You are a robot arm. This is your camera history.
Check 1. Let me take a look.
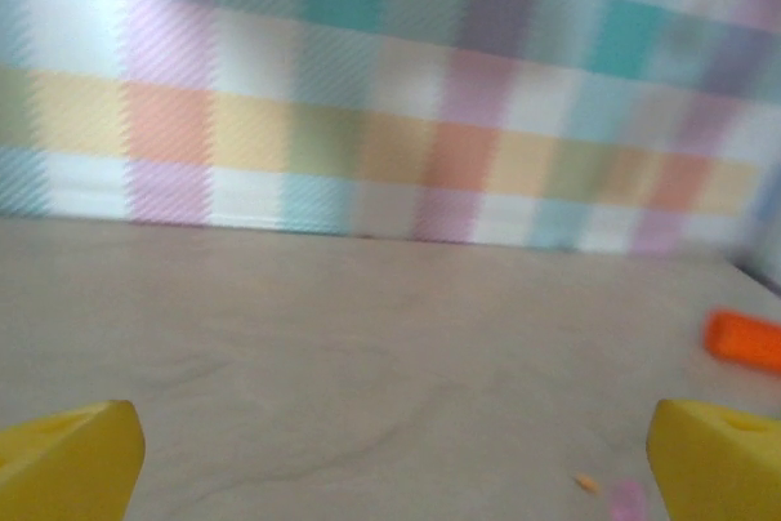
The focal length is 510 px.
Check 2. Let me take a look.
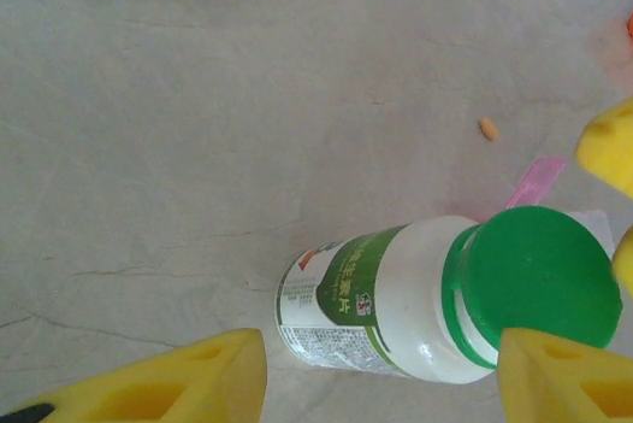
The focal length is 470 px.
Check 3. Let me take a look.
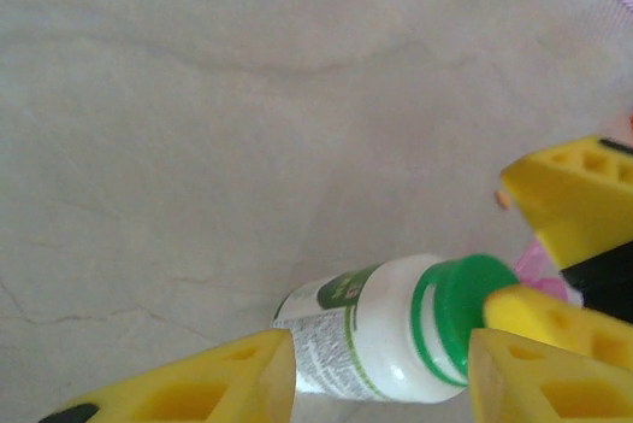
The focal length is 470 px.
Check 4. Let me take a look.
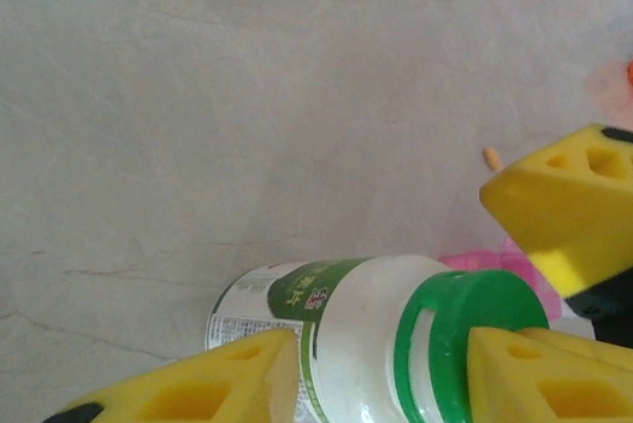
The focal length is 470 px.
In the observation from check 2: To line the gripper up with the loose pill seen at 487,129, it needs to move 7 cm to the right.
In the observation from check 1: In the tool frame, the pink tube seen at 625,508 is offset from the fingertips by 17 cm to the right, 27 cm down and 18 cm forward.
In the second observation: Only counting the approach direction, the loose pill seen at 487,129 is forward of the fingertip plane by 22 cm.
